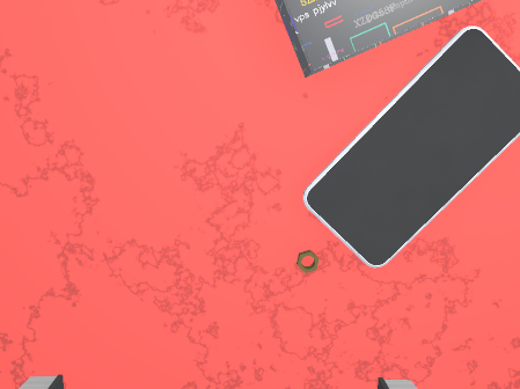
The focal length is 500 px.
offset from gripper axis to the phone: right by 12 cm, up by 5 cm
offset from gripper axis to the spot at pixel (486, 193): right by 16 cm, up by 2 cm
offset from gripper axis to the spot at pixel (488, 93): right by 15 cm, up by 9 cm
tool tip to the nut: 20 cm
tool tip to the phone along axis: 19 cm
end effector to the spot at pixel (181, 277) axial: 20 cm
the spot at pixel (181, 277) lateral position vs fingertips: left by 4 cm
